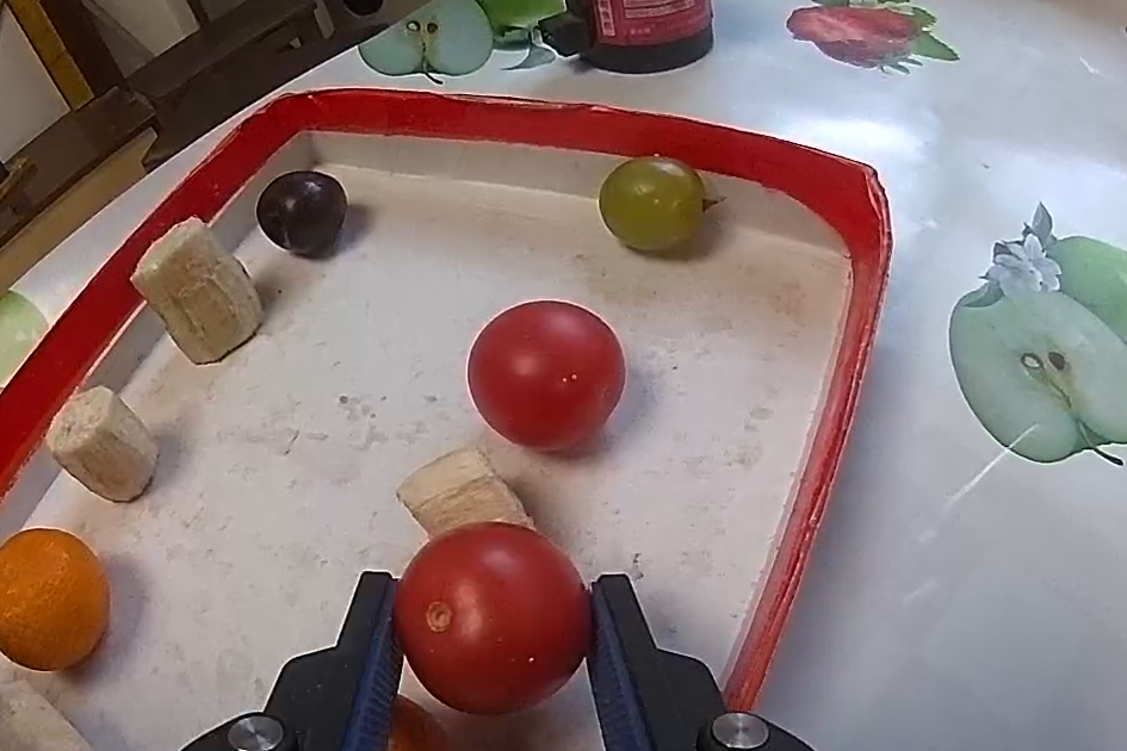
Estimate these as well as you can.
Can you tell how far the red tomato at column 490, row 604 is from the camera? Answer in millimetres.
around 104 millimetres

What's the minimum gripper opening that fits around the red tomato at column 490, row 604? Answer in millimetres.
around 29 millimetres

